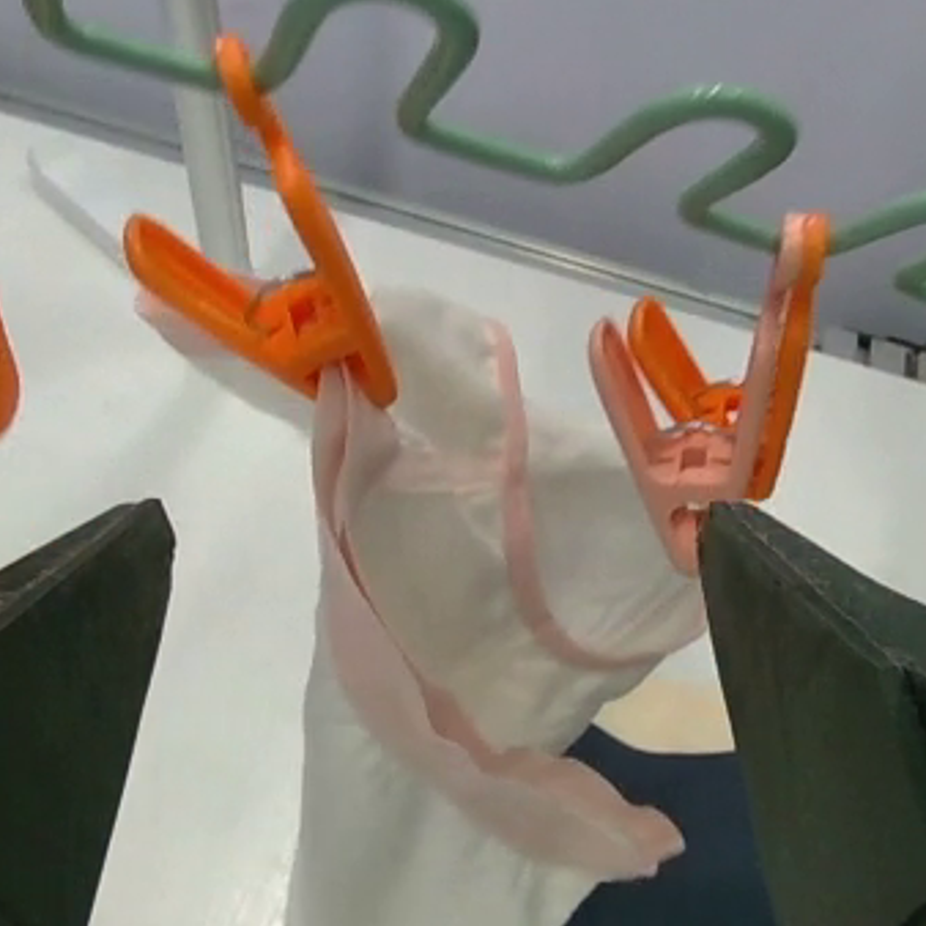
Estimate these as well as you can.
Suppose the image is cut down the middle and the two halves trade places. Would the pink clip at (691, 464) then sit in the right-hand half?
No.
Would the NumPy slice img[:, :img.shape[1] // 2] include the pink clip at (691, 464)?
No.
